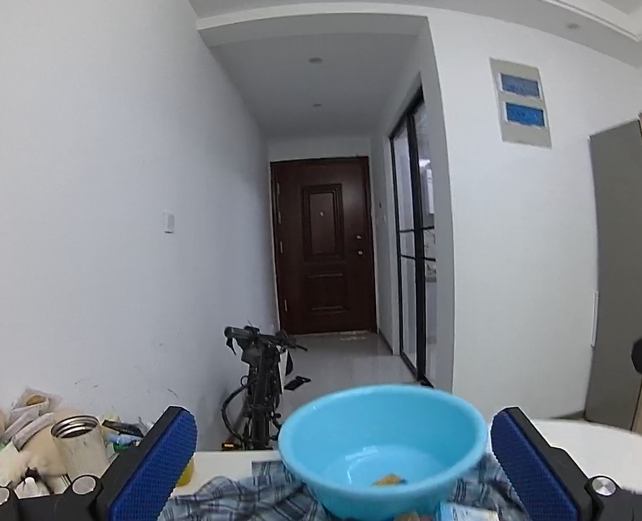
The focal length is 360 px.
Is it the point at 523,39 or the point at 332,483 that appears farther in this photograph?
the point at 523,39

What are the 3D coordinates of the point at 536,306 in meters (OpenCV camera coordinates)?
(1.143, 0.218, 1.628)

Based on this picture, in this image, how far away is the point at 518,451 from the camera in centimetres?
7.8

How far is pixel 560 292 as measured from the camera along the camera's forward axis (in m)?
1.62

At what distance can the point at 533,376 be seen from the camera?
164.8cm

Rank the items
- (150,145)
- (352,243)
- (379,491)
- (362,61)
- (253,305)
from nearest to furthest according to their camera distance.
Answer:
1. (379,491)
2. (150,145)
3. (362,61)
4. (253,305)
5. (352,243)

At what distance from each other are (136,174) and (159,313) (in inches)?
20.64

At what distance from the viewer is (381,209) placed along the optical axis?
3.87 m

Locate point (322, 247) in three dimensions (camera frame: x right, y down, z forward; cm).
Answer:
(2.0, -16.2, 432.6)

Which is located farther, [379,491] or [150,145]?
[150,145]

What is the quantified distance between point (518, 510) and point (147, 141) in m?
1.49

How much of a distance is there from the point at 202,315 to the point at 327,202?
2.84 metres

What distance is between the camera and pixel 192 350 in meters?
1.55

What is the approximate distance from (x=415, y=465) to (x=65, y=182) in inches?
39.61

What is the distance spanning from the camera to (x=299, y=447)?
475 millimetres

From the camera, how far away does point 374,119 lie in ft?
11.90

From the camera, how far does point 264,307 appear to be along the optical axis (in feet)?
11.33

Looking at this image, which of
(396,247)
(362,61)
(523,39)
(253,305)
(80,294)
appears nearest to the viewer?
(80,294)

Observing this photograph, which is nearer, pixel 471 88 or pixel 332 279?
pixel 471 88

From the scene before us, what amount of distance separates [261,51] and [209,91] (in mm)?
475

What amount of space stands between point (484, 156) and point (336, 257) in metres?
2.84

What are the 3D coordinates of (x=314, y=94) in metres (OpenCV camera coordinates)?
(-0.075, -1.484, 2.926)

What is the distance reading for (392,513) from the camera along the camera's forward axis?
1.132 feet
